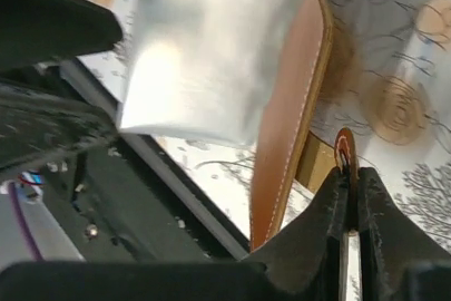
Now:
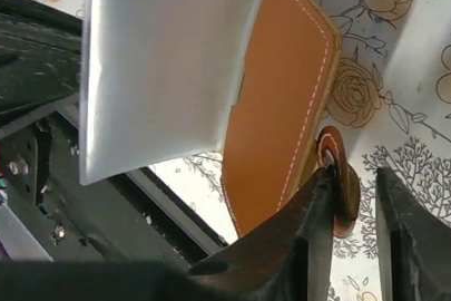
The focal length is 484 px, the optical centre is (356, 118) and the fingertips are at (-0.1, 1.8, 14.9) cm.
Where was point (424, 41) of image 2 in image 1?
out of view
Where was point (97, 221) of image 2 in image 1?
[129, 221]
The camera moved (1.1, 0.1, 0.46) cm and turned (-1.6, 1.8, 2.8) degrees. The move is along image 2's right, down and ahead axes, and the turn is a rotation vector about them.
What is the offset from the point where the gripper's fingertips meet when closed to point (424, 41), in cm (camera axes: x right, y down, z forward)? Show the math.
Match in image 1: out of view, so can't triangulate
Estimated depth ~ 16.3 cm
Right of the camera = (x - centre x) * depth / focal length = (424 - 356) * 16.3 / 484 = 2.3 cm
Down from the camera = (y - centre y) * depth / focal length = (41 - 118) * 16.3 / 484 = -2.6 cm
Offset = (right, down, depth) - fingertips = (2.3, -2.6, 16.3) - (-0.1, 1.8, 14.9) = (2.4, -4.4, 1.4) cm
Between the fingers? no
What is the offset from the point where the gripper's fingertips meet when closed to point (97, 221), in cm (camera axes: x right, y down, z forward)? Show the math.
Match in image 1: (129, 221)
Lens distortion: small
Without the rotation = (129, 221) rotated by (1.6, -1.8, -2.8) degrees = (117, 220)
Shift in x = 117 - 97 = 20 px
Pixels from centre = 117 - 356 = -239 px
Depth = (focal length * move right - pixels from centre * move ahead) / shift = (484 * 1.1 - (-239) * 0.46) / 20 = (532.4 - (-109.94)) / 20 = 642.34 / 20 = 32.1 cm
Right of the camera ~ -17.4 cm
Down from the camera ~ 6.9 cm
Offset = (right, down, depth) - fingertips = (-17.4, 6.9, 32.1) - (-0.1, 1.8, 14.9) = (-17.3, 5.1, 17.2) cm
Between the fingers? no
